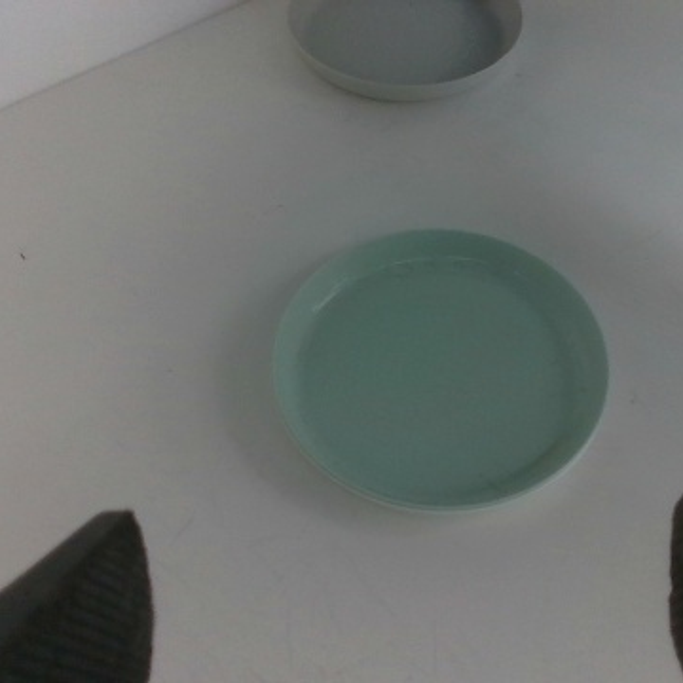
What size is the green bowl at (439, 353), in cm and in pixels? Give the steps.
Physical span ≈ 18.0 cm
Edge pixels: (276, 369), (606, 369)
Apparent span = 606 - 276 = 330 px
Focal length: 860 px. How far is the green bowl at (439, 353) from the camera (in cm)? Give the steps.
Distance = focal length · physical span / apparent span = 860 · 18.0 / 330 = 46.9 cm
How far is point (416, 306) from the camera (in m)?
0.510
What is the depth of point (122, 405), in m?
0.484
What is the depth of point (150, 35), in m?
0.680
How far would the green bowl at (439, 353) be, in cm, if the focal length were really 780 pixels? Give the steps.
Distance = focal length · physical span / apparent span = 780 · 18.0 / 330 = 42.5 cm
